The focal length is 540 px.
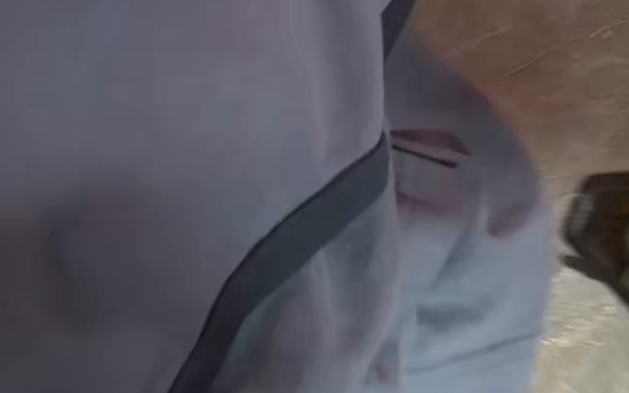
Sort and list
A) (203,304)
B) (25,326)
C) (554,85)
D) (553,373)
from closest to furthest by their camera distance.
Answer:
1. (25,326)
2. (203,304)
3. (553,373)
4. (554,85)

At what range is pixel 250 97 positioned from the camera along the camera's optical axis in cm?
12.7

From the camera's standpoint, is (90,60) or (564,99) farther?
(564,99)

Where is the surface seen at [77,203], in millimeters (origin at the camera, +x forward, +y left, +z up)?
(111, 51, -2)

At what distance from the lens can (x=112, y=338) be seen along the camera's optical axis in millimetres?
116

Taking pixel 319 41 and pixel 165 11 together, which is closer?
pixel 165 11

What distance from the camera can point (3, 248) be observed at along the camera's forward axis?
0.342ft

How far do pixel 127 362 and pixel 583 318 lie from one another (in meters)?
0.202

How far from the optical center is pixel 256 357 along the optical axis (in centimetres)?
14.2

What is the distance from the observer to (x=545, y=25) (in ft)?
0.846

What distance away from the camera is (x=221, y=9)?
123 mm

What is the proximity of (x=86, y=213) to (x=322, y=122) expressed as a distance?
60 mm

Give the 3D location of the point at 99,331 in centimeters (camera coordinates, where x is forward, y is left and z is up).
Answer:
(11.4, 4.9, -2.9)

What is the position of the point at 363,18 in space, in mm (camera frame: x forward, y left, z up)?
(144, -11, 41)

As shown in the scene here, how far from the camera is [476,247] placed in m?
0.206

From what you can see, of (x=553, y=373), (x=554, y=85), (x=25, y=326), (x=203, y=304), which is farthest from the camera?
(x=554, y=85)

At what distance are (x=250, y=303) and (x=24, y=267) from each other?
5.5cm

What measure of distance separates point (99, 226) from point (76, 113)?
2.3cm

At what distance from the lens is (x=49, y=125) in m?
0.107

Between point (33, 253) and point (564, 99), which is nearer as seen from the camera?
point (33, 253)

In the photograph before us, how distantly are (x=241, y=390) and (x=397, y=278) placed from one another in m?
0.053

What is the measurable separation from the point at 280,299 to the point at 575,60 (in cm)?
18.7

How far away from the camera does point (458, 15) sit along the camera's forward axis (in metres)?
0.245
